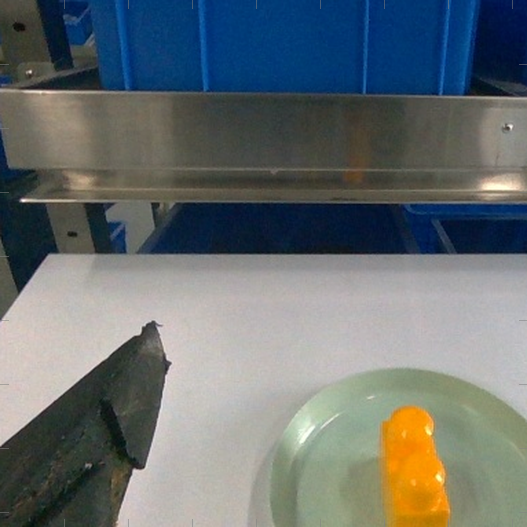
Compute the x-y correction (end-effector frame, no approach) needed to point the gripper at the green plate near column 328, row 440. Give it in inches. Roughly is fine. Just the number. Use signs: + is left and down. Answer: 1, 10
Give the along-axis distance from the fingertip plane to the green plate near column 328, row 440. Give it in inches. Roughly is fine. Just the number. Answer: 7
